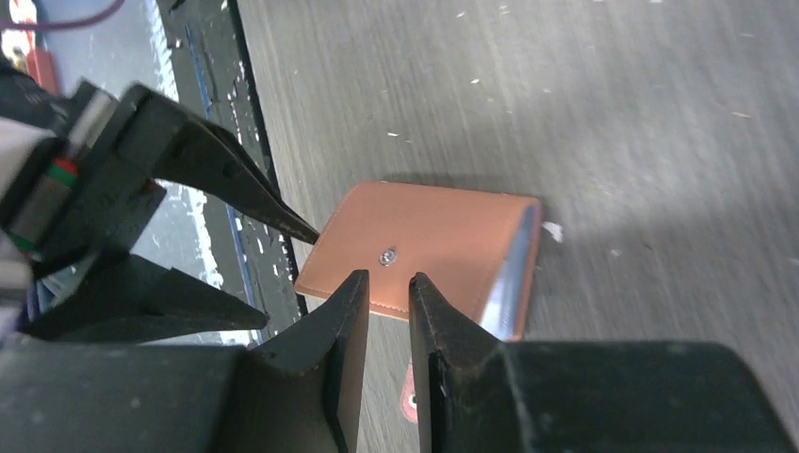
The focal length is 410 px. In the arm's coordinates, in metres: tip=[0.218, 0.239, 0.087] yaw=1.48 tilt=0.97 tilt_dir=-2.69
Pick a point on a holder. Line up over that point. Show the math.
Holder: pixel (424, 241)
Where the gripper would land: (433, 267)
Offset right in the picture ≈ -0.007 m
Offset up in the picture ≈ 0.010 m
Picture right, in the arm's axes = (cos(yaw), sin(yaw)) = (cos(1.48), sin(1.48)) = (0.091, 0.996)
Picture up, in the arm's axes = (-sin(yaw), cos(yaw)) = (-0.996, 0.091)
Move = offset right × picture right + offset up × picture up = -0.007 × (0.091, 0.996) + 0.010 × (-0.996, 0.091) = (-0.011, -0.006) m
Target = tip + move = (0.218, 0.239) + (-0.011, -0.006) = (0.207, 0.233) m
Distance to move = √((-0.011)² + (-0.006)²) = 0.013 m
Already lined up (within 0.02 m)? 0.013 < 0.02, so yes
